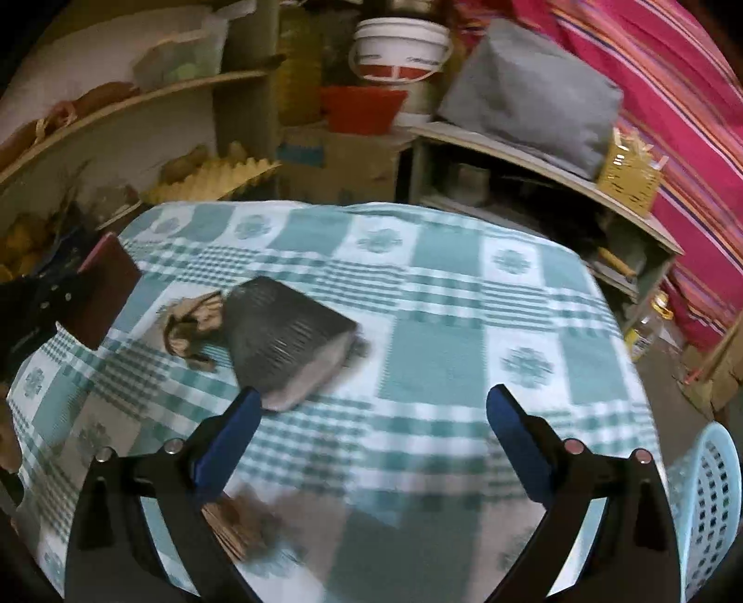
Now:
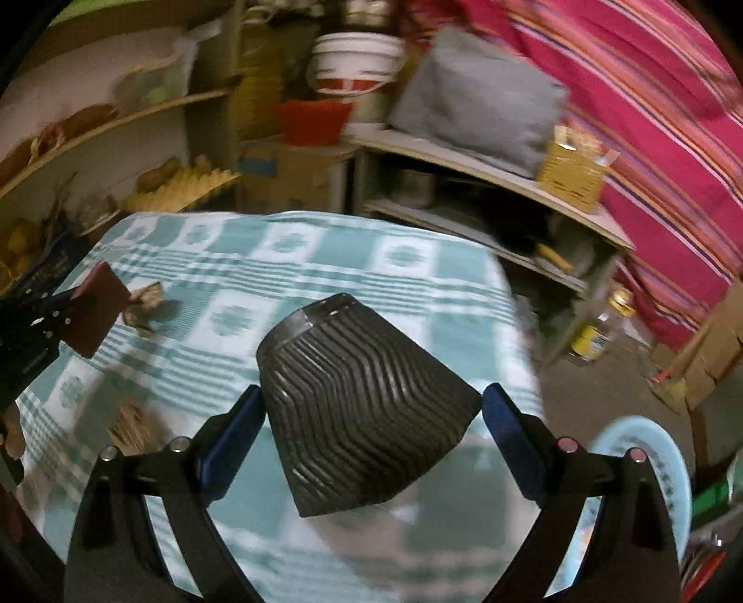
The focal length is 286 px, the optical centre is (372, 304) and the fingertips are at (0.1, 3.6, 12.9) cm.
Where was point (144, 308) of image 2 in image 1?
[200, 330]
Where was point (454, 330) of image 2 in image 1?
[583, 346]
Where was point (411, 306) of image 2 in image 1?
[537, 321]
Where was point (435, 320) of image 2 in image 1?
[564, 336]
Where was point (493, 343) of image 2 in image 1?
[616, 358]
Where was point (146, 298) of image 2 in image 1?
[202, 315]
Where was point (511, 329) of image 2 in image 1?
[622, 342]
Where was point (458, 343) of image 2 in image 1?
[589, 361]
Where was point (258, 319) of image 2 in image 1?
[371, 342]
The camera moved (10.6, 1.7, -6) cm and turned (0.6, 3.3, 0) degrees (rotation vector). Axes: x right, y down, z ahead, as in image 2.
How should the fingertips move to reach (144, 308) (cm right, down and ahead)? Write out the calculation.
In image 1: (200, 330)
Lens distortion: too large to triangulate
Depth: about 23.5 cm
Right of the camera: about -24.5 cm
Down from the camera: about 0.5 cm
Offset = (right, down, depth) - fingertips = (-24.5, 0.5, 23.5) - (0.1, 3.6, 12.9) = (-24.6, -3.1, 10.6) cm
Is that point where the fingertips would close? no
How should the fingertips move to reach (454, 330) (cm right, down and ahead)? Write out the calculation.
In image 1: (583, 346)
Lens distortion: too large to triangulate
Depth: about 29.5 cm
Right of the camera: about 8.7 cm
Down from the camera: about 2.7 cm
Offset = (right, down, depth) - fingertips = (8.7, 2.7, 29.5) - (0.1, 3.6, 12.9) = (8.6, -0.9, 16.6) cm
Is that point where the fingertips would close? no
